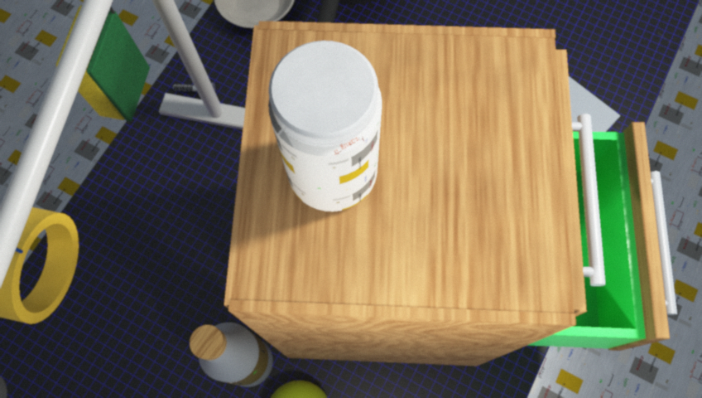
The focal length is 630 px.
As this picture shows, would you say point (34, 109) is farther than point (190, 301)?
Yes

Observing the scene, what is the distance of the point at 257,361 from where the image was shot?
679 millimetres

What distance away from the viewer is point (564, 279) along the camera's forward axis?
43.4cm

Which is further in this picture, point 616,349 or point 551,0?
point 551,0

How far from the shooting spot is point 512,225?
44.7 cm

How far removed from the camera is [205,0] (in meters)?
2.021

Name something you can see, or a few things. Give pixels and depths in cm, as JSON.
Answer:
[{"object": "jar", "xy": [327, 123], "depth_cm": 33.5}, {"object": "sponge", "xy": [112, 71], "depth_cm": 57.2}, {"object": "bottle", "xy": [232, 354], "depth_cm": 61.5}]

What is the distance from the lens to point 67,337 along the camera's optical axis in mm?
801

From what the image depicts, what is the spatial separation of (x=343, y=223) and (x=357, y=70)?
5.37 inches

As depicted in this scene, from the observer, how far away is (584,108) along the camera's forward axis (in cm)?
86.6

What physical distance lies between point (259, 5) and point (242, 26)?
6.5 cm

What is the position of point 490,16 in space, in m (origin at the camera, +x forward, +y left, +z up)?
(0.946, -0.209, 0.272)

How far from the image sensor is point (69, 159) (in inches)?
72.77

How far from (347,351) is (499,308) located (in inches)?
11.30

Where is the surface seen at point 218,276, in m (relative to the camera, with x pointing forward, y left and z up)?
(0.824, 0.174, -0.101)

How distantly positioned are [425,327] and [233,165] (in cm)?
48.4

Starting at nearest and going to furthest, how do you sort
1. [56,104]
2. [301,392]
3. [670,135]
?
[56,104]
[301,392]
[670,135]

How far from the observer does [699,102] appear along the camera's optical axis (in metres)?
1.881
